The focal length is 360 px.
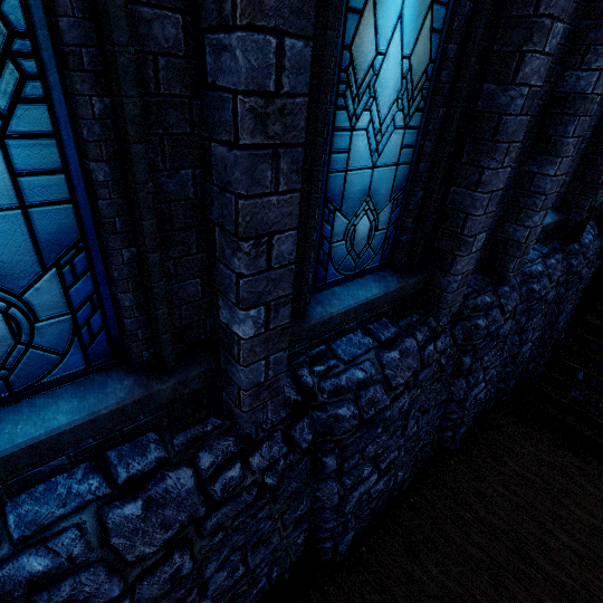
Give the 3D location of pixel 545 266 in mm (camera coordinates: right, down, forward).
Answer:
(4641, -661, 7028)

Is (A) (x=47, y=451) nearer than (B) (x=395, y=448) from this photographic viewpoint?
Yes

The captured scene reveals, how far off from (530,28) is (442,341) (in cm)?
338

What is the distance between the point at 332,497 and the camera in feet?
13.7

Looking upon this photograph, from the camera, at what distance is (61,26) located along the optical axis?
150cm

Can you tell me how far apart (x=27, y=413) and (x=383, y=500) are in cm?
475

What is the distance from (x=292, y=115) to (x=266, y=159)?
0.86 feet

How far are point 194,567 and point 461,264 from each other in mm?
4112

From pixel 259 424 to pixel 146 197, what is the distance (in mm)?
2214

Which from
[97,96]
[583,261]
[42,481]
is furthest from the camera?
[583,261]

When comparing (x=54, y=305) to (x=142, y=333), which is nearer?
(x=54, y=305)

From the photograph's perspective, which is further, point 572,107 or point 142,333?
point 572,107

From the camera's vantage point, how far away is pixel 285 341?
274cm

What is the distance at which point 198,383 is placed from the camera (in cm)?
270

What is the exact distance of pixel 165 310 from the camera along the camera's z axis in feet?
7.51

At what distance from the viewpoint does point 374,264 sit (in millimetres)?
4014

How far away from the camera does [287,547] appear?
410cm

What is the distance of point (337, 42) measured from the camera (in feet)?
7.87

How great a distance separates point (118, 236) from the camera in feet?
6.56

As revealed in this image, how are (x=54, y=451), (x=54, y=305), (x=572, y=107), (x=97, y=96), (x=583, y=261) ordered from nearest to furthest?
1. (x=97, y=96)
2. (x=54, y=305)
3. (x=54, y=451)
4. (x=572, y=107)
5. (x=583, y=261)

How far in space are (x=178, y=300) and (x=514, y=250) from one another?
209 inches

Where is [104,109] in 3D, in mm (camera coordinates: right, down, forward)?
(-950, -920, 1704)

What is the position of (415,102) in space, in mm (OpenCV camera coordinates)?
(1018, -1777, 3280)
